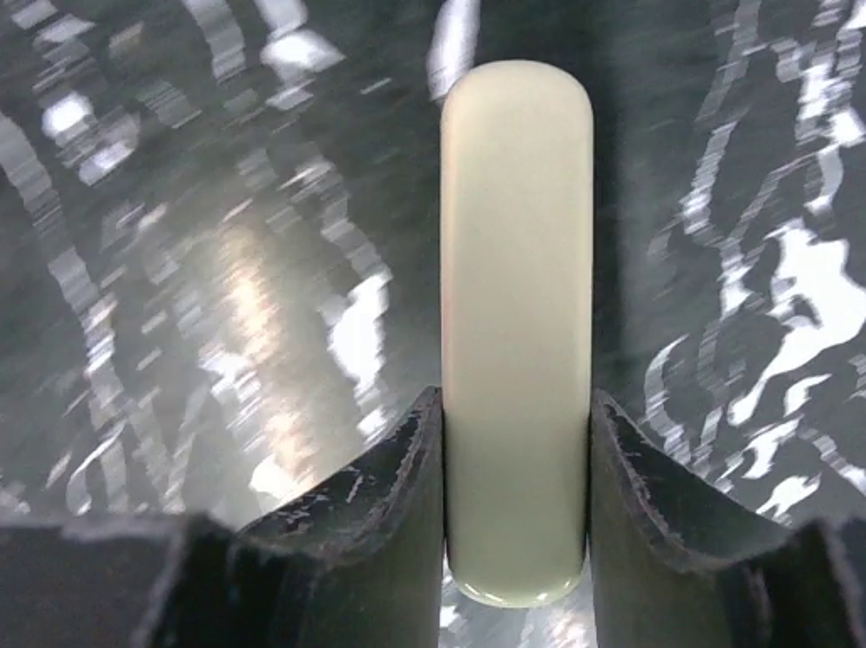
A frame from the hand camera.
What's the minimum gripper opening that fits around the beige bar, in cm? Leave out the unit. 2.8
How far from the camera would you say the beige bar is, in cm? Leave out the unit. 12.0
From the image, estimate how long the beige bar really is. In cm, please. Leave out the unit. 10.5
